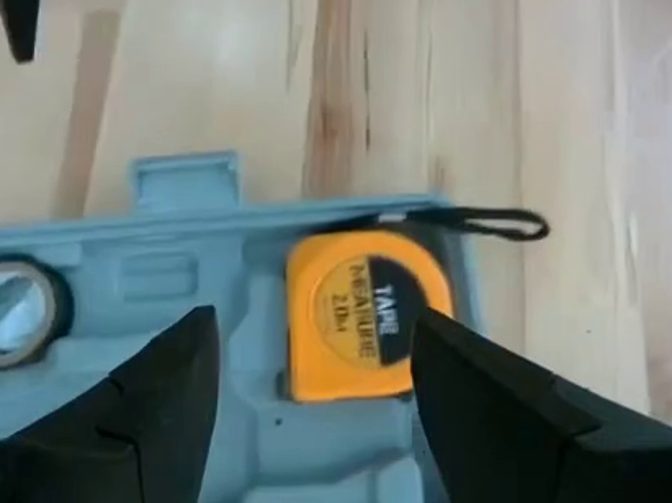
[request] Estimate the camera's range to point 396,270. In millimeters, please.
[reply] 193 mm
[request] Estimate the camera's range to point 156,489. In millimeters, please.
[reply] 64 mm
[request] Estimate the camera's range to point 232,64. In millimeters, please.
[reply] 240 mm
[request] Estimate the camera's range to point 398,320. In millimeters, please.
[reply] 188 mm
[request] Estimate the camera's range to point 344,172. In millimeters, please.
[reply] 230 mm
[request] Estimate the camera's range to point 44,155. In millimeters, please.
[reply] 223 mm
